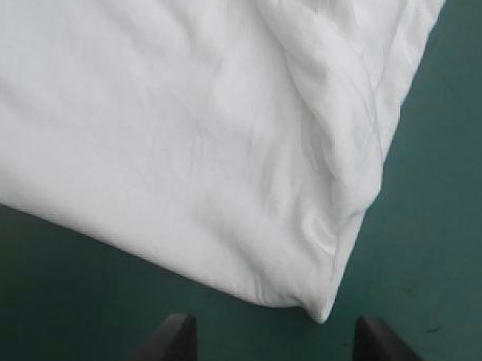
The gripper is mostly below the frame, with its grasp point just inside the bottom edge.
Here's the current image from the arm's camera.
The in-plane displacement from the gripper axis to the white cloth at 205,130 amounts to 0.03 m left and 0.02 m up.
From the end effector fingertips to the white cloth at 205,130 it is 0.17 m.
